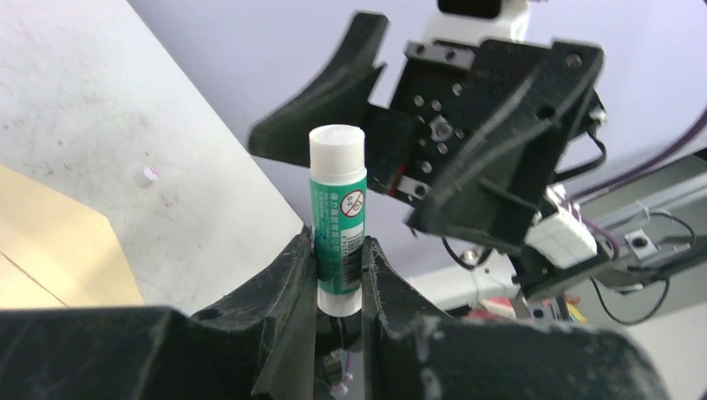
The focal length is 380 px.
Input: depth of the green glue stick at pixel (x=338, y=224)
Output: 5.0 in
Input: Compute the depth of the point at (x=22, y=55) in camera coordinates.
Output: 15.7 in
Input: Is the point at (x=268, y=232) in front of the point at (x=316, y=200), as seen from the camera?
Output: no
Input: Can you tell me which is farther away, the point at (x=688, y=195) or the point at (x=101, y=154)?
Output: the point at (x=688, y=195)
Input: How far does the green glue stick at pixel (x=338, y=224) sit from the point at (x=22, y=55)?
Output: 18.7 in
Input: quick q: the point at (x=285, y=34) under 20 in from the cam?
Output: no
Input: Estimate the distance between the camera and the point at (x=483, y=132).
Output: 6.0 in
